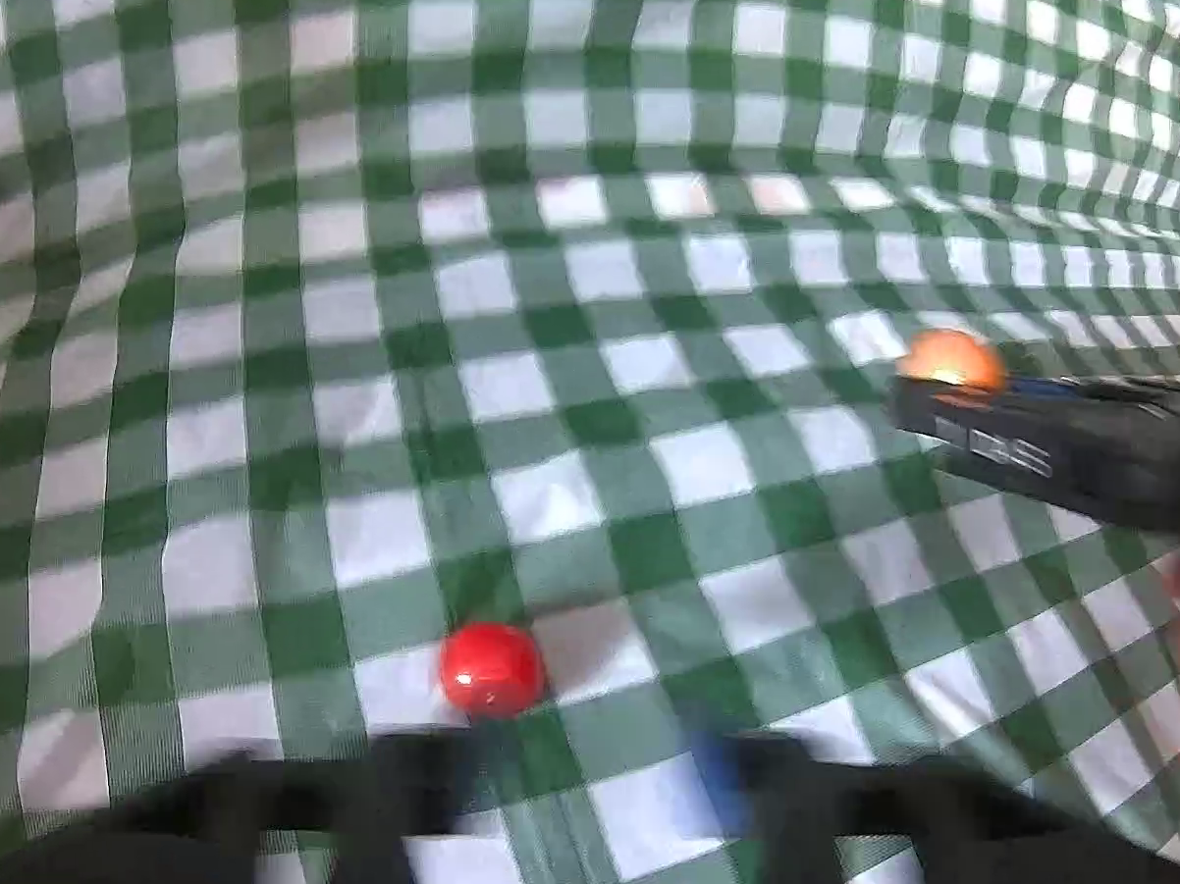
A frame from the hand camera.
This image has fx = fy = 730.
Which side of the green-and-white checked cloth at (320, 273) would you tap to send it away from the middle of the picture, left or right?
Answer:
Right
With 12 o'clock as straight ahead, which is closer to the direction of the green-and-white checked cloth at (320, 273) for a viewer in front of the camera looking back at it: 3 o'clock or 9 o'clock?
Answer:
3 o'clock
